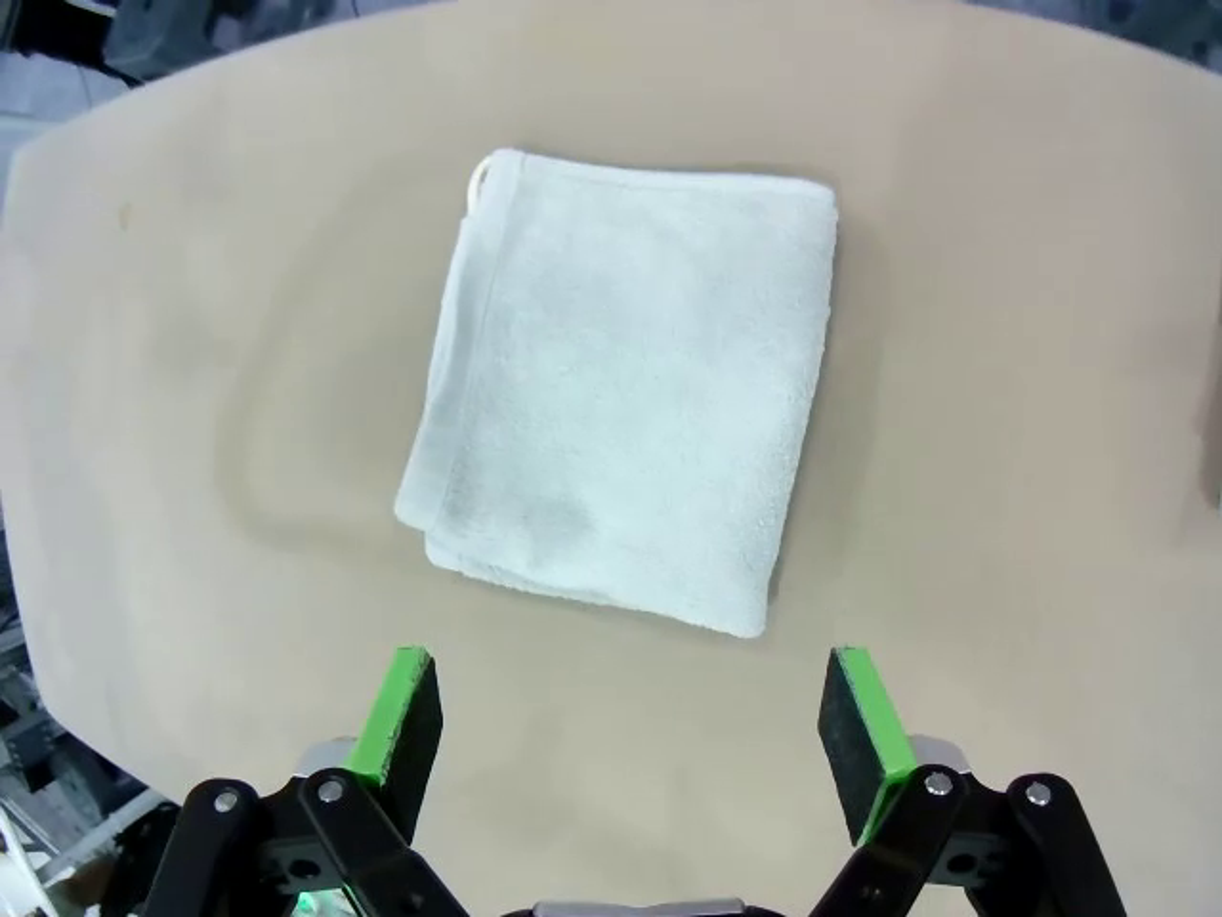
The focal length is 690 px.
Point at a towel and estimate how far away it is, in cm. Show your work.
Position in the image: (634, 323)
Opposite edges: (572, 598), (663, 172)
Span in pixels = √((663 − 572)² + (598 − 172)²) = 436 px
True span ≈ 20.5 cm
Depth = focal length × true span ÷ span in pixels = 690 × 20.5 ÷ 436 = 32.4 cm
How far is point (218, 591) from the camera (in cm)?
41.6
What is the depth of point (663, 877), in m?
0.36
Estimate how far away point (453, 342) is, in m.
0.33
